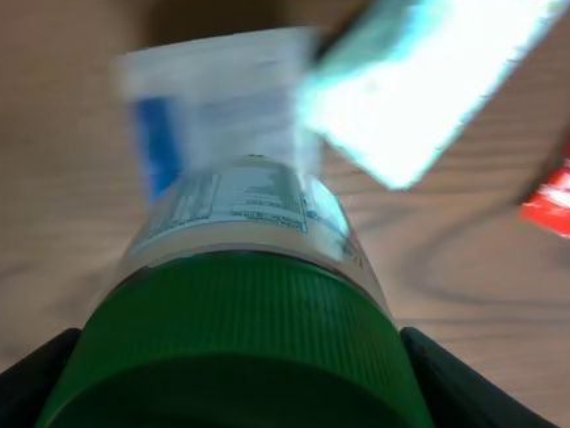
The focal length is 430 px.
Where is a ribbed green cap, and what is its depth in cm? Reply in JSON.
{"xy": [237, 345], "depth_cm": 6.0}
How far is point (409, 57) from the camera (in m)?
0.19
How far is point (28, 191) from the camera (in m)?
0.24
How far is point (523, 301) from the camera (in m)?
0.26
